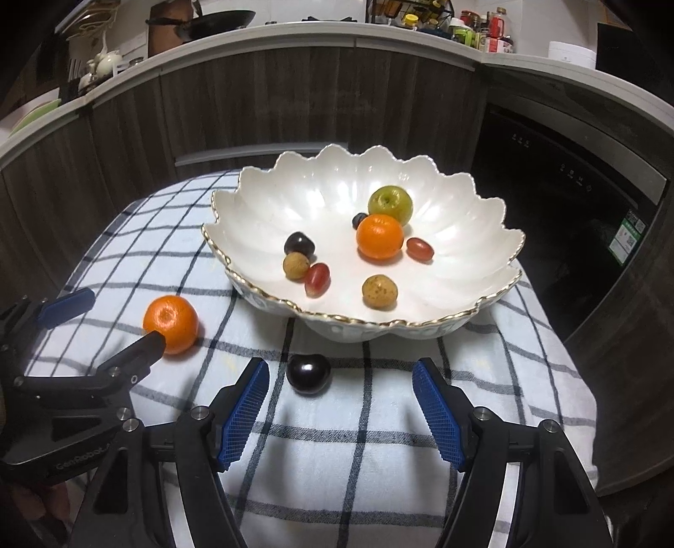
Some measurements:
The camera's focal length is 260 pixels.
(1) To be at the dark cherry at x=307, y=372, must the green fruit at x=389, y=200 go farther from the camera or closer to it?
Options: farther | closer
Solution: closer
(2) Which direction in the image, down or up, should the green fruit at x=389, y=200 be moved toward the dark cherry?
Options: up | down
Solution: down
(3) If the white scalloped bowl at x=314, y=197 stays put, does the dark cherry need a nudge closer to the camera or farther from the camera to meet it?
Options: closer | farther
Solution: farther
